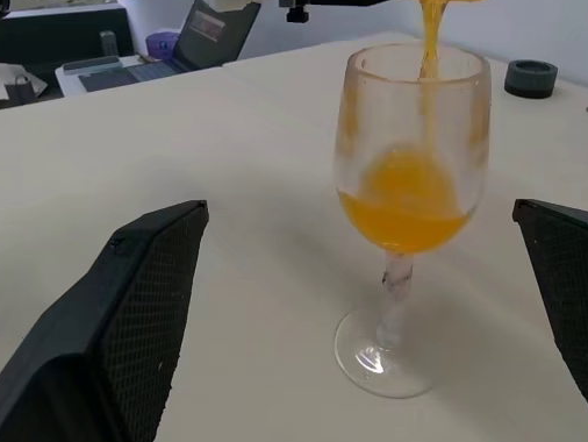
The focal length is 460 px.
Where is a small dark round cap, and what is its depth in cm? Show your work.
Position in the image: (529, 76)
Endpoints: (506, 75), (554, 83)
Apparent size = √((554 − 506)² + (83 − 75)²) = 49 px
True size ≈ 6.3 cm
Distance = focal length × true size / apparent size = 460 × 6.3 / 49 = 59.1 cm
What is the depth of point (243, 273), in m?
0.328
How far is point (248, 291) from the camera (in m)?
0.314
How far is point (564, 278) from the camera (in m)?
0.084
